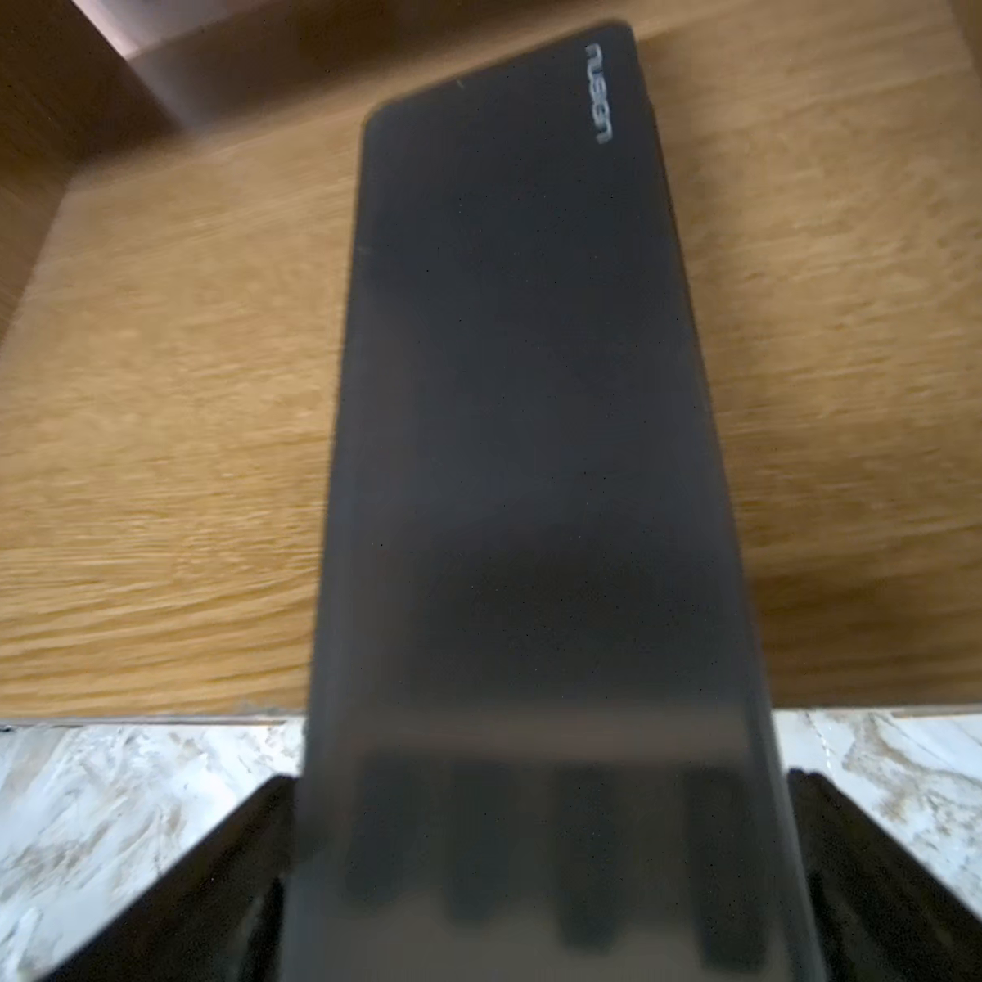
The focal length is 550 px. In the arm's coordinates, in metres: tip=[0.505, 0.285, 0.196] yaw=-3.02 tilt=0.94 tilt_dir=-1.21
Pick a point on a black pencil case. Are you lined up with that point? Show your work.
Black pencil case: at (522, 426)
Going straight down, the gripper lands at: (553, 802)
Gap right in the image ≈ 0.003 m
Gap up in the image ≈ 0.054 m
Image right, in the arm's axes = (cos(yaw), sin(yaw)) = (cos(-3.02), sin(-3.02)) = (-0.993, -0.121)
Image up, in the arm's axes = (-sin(yaw), cos(yaw)) = (0.121, -0.993)
Move = gap right × image right + gap up × image up = 0.003 × (-0.993, -0.121) + 0.054 × (0.121, -0.993) = (0.004, -0.054) m
New position = tip + move = (0.505, 0.285) + (0.004, -0.054) = (0.509, 0.231) m
Distance to move = √(0.004² + (-0.054)²) = 0.054 m
Lined up (within 0.02 m)? 0.054 ≥ 0.02, so no
